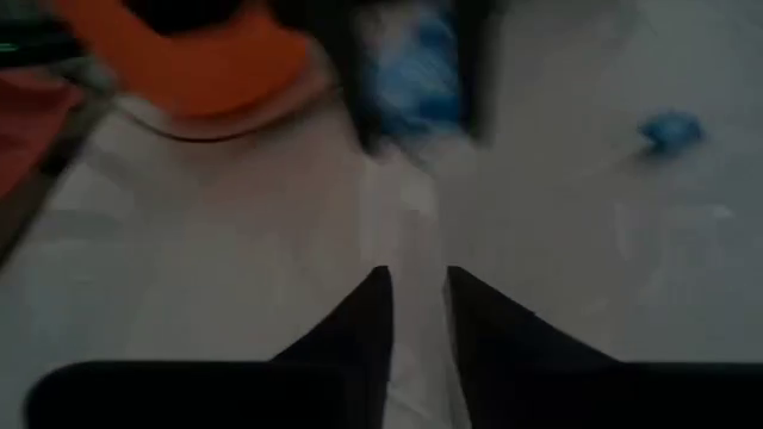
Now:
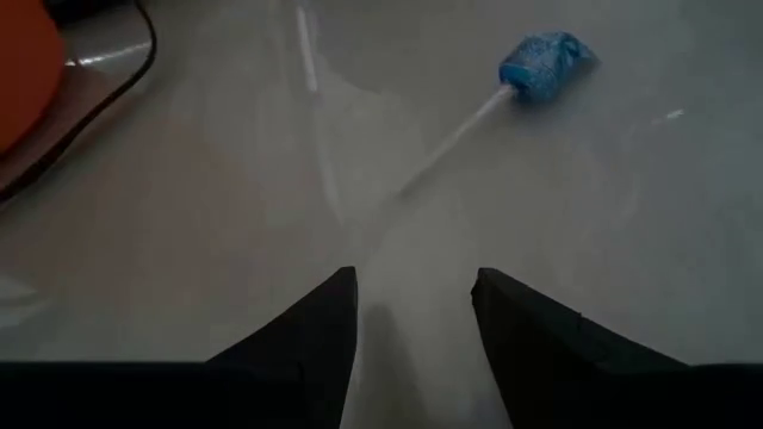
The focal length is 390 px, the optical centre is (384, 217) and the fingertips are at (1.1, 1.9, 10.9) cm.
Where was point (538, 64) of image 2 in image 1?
[673, 131]
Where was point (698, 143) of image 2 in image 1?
out of view
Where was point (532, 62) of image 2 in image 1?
[670, 130]
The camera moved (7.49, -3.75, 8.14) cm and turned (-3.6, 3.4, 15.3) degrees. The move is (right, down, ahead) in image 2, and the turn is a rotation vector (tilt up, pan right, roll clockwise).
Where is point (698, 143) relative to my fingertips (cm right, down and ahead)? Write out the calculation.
Same point in image 1: out of view, so can't triangulate
Depth ≈ 10.4 cm
Right of the camera = (x − centre x) × depth / focal length = (698 − 384) × 10.4 / 390 = 8.4 cm
Down from the camera = (y − centre y) × depth / focal length = (143 − 217) × 10.4 / 390 = -2.0 cm
Offset = (right, down, depth) − fingertips = (8.4, -2.0, 10.4) − (1.1, 1.9, 10.9) = (7.3, -3.9, -0.5) cm
Would the fingertips close on that exact spot? no
